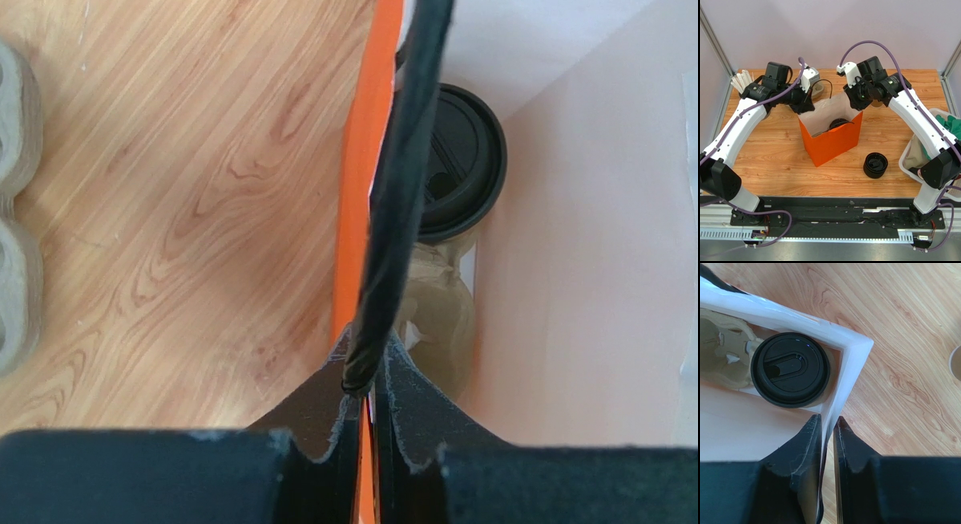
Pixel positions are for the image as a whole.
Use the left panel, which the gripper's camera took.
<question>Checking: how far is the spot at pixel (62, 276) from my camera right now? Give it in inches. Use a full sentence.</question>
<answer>The depth of the spot at pixel (62, 276) is 14.8 in.</answer>
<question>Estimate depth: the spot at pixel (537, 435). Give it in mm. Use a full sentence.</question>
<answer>Looking through the camera, the spot at pixel (537, 435) is about 294 mm away.</answer>
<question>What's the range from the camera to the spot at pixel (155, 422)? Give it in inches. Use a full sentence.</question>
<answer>The camera is separated from the spot at pixel (155, 422) by 14.7 in.</answer>
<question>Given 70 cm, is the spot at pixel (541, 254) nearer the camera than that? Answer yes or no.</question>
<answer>yes</answer>
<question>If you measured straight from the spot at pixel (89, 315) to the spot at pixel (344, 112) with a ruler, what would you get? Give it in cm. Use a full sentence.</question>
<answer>The 3D distance between the spot at pixel (89, 315) and the spot at pixel (344, 112) comes to 23.7 cm.</answer>
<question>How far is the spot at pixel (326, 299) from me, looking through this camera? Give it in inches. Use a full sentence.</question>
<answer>Along the camera's viewing axis, the spot at pixel (326, 299) is 15.4 in out.</answer>
